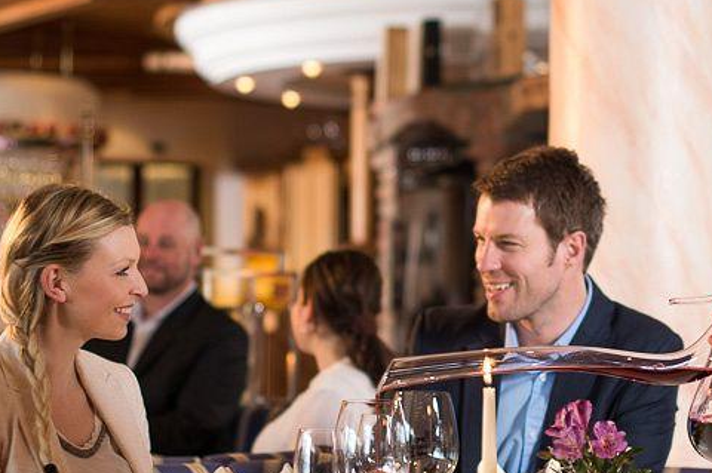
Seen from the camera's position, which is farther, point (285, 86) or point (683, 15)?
point (285, 86)

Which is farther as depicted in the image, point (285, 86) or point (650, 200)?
point (285, 86)

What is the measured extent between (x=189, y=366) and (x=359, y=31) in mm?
6696

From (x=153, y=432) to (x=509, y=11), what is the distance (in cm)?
577

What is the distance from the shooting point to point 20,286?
2.81 metres

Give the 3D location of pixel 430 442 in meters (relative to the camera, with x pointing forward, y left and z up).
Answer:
(2.42, -0.11, -0.30)

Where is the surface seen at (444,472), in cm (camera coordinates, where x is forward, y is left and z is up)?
(244, -13, -34)

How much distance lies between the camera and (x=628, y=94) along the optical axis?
4687mm

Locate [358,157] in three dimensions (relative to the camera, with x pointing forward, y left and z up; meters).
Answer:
(13.36, -0.02, 0.63)

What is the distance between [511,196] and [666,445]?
0.58m

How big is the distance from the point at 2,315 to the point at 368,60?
935 cm

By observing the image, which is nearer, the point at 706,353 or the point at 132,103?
the point at 706,353

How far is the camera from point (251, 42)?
1232 cm

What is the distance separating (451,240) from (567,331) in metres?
7.20

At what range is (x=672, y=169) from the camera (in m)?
4.67

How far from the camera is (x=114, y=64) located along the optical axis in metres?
15.8

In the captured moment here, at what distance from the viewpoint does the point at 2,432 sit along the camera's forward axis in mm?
2629

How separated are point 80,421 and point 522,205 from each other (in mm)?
1018

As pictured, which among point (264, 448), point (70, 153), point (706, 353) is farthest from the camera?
point (70, 153)

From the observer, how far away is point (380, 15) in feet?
37.7

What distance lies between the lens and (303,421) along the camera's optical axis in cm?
398

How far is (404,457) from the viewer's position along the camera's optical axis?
2398mm

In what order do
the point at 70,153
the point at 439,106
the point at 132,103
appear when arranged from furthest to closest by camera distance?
1. the point at 132,103
2. the point at 70,153
3. the point at 439,106
